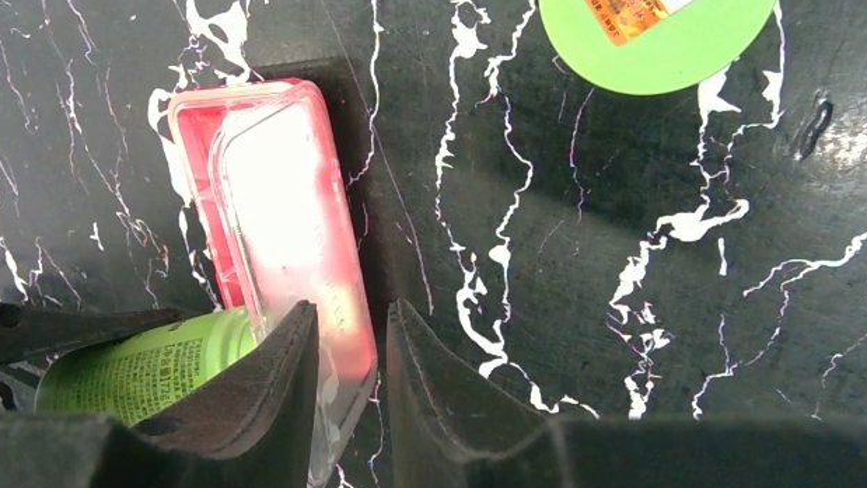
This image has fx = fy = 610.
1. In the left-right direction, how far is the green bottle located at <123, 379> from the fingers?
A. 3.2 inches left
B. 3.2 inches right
A
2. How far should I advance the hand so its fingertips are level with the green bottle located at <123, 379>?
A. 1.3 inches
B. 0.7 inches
B
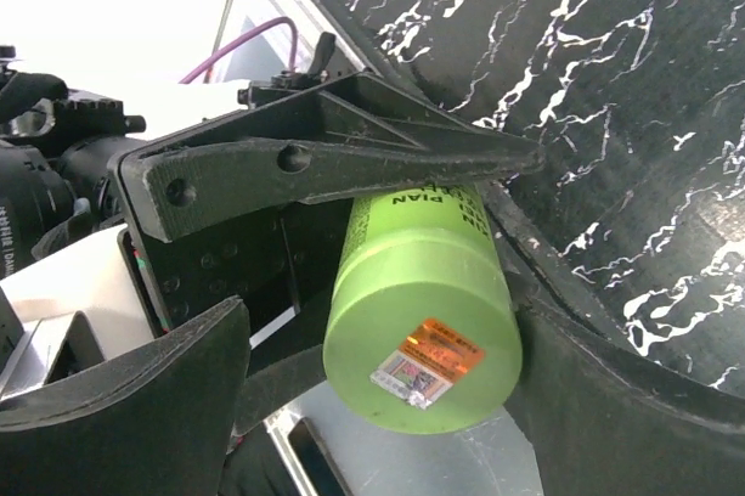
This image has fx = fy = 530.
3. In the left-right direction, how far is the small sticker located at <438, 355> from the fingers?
0.5 inches right
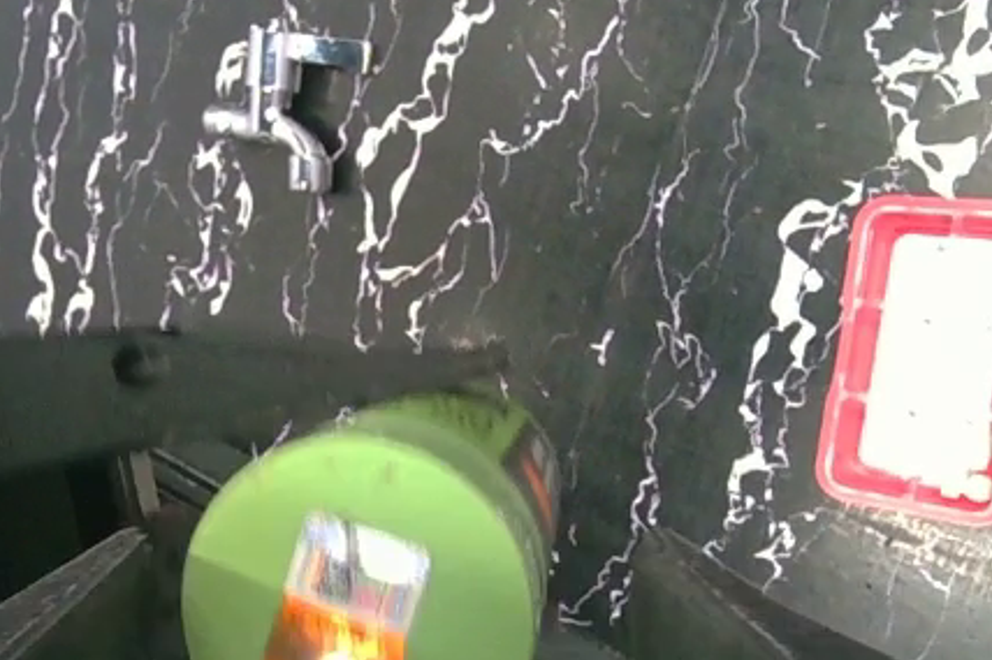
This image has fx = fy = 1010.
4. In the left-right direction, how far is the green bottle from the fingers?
0.1 inches left
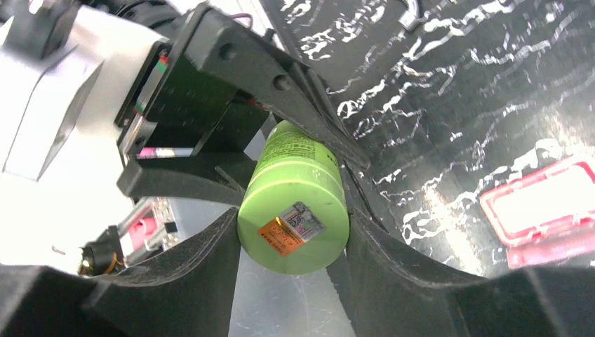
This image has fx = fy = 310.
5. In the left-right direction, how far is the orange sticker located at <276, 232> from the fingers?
0.3 inches left
